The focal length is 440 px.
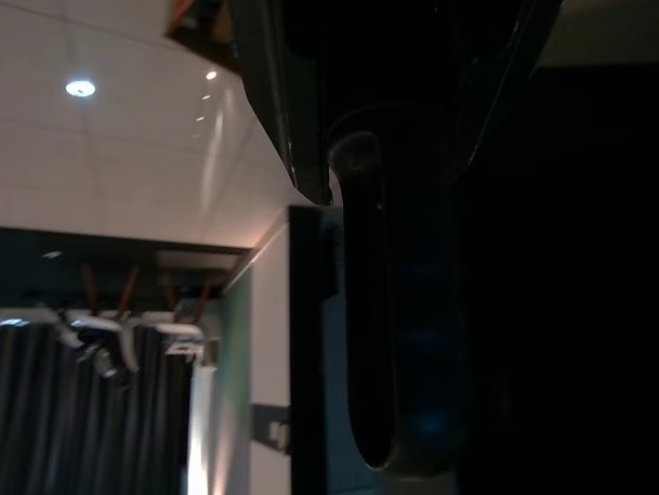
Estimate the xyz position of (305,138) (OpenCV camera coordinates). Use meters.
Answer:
(-0.004, -0.017, 0.070)

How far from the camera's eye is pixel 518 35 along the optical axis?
2.38 inches

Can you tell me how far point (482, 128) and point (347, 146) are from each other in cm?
2.2

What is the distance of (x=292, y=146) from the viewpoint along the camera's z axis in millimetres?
72

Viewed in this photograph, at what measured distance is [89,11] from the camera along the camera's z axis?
84.0cm

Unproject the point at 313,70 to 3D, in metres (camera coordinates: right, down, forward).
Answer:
(-0.002, -0.025, 0.061)

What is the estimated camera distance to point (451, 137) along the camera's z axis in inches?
2.71

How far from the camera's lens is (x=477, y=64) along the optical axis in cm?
6.2

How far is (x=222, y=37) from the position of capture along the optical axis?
2.731 feet

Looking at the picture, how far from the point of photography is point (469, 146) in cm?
7.1

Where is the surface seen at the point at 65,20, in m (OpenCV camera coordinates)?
(-0.518, -0.446, 0.852)

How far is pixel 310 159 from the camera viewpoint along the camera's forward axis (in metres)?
0.08

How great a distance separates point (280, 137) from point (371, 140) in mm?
15

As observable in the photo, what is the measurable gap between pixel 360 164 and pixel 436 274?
0.082ft

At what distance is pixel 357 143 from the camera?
0.237ft
